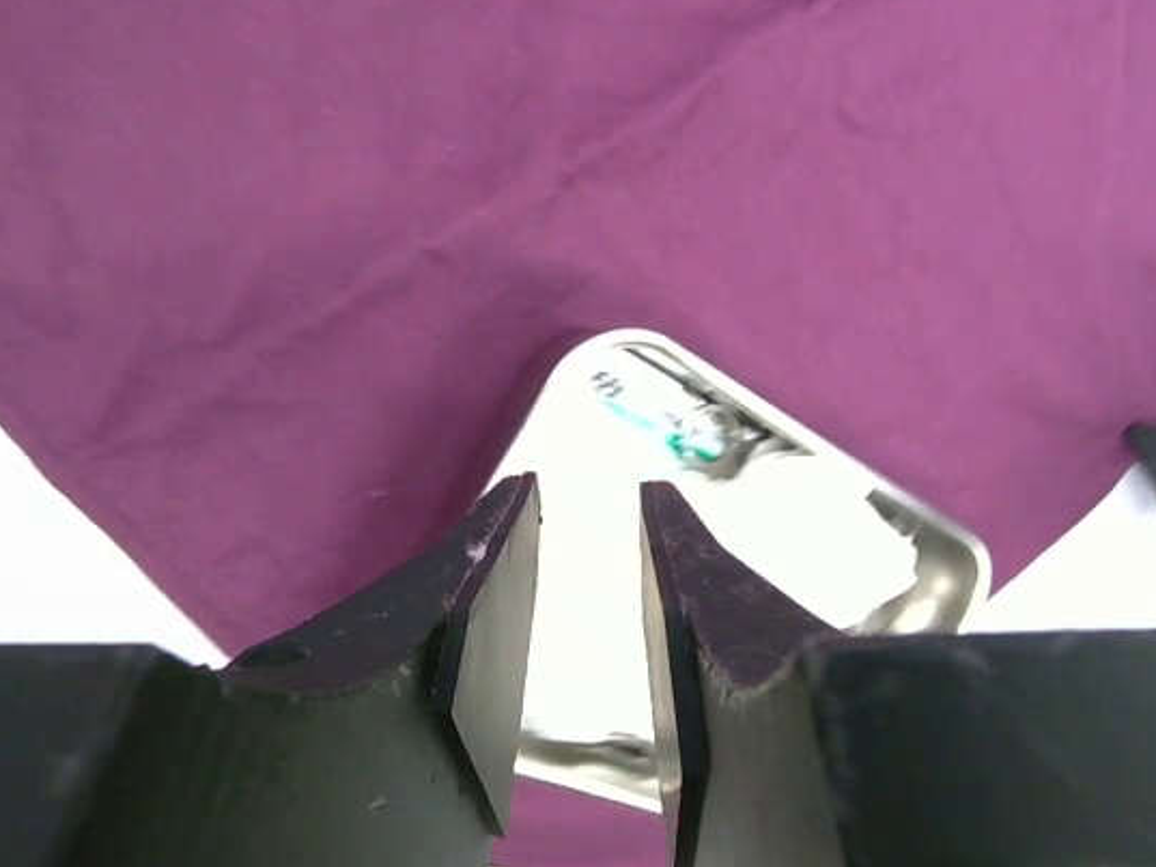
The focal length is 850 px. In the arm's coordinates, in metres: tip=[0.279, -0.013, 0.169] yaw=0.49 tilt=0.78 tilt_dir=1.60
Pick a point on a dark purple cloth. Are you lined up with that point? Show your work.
Dark purple cloth: pixel (295, 149)
Spot straight below the gripper: (416, 362)
Offset right in the image ~ -0.034 m
Offset up in the image ~ 0.070 m
Image right, in the arm's axes = (cos(yaw), sin(yaw)) = (cos(0.49), sin(0.49)) = (0.882, 0.471)
Image up, in the arm's axes = (-sin(yaw), cos(yaw)) = (-0.471, 0.882)
Move = offset right * image right + offset up * image up = -0.034 * (0.882, 0.471) + 0.070 * (-0.471, 0.882) = (-0.063, 0.046) m
Target = tip + move = (0.279, -0.013) + (-0.063, 0.046) = (0.216, 0.033) m
Length of the move = sqrt((-0.063)**2 + 0.046**2) = 0.078 m
Lined up (within 0.02 m)? 0.078 >= 0.02, so no
